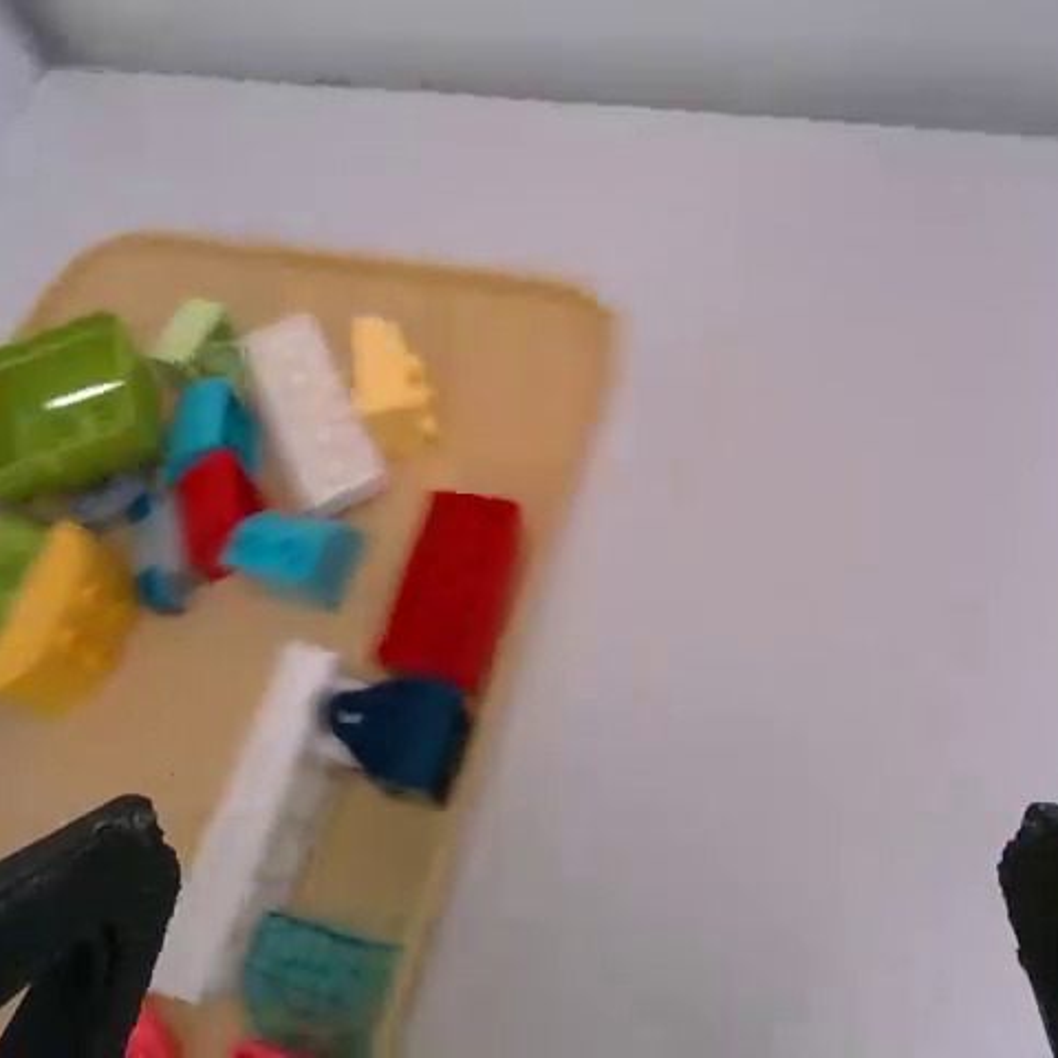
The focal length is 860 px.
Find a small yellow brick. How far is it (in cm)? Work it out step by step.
Pixel: (393, 382)
Opposite edges: (388, 321), (398, 452)
Size in pixels = sqrt((398 - 388)**2 + (452 - 321)**2) = 131 px
True size ~ 4.9 cm
Distance from the camera = focal length * true size / size in pixels = 860 * 4.9 / 131 = 32.2 cm
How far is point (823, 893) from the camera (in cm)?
24.6
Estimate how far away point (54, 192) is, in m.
0.444
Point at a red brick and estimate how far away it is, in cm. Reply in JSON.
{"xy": [452, 587], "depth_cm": 27.8}
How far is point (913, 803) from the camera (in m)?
0.254
